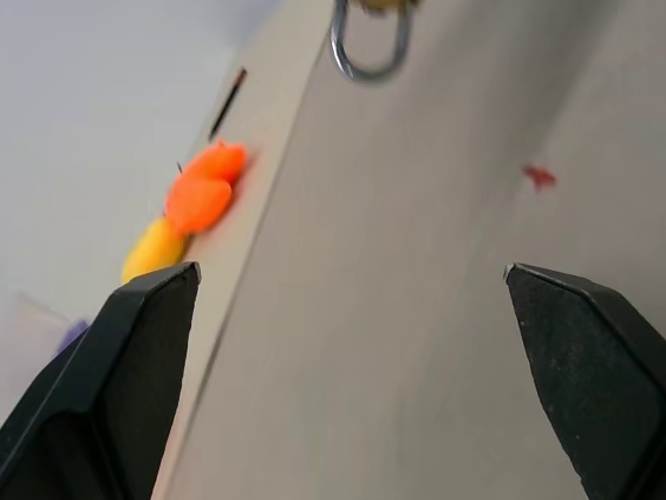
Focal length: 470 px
<question>Estimate how far from the lens the spot at pixel (609, 463) is.</question>
<answer>From the lens, the spot at pixel (609, 463) is about 7.1 cm away.</answer>
<question>Now find how far the spot at pixel (640, 389) is from the spot at pixel (574, 413).</question>
<answer>In the real scene, the spot at pixel (574, 413) and the spot at pixel (640, 389) are separated by 1.7 cm, point to point.</answer>
<question>depth of the spot at pixel (224, 336)</question>
<answer>The image puts the spot at pixel (224, 336) at a depth of 31.0 cm.</answer>
<question>Tell me if the spot at pixel (560, 65) is nearer to the camera than 8 cm. Write 1 for yes and 0 for no.</question>
<answer>0</answer>
<question>What is the true 3D distance from the spot at pixel (309, 72) to the spot at pixel (560, 65)?</question>
<answer>The actual distance between the spot at pixel (309, 72) and the spot at pixel (560, 65) is close to 30.7 cm.</answer>
<question>Work out whether the spot at pixel (405, 434) or the spot at pixel (640, 389) is the more distant one.</question>
<answer>Of the spot at pixel (405, 434) and the spot at pixel (640, 389), the one sitting further away is the spot at pixel (405, 434).</answer>
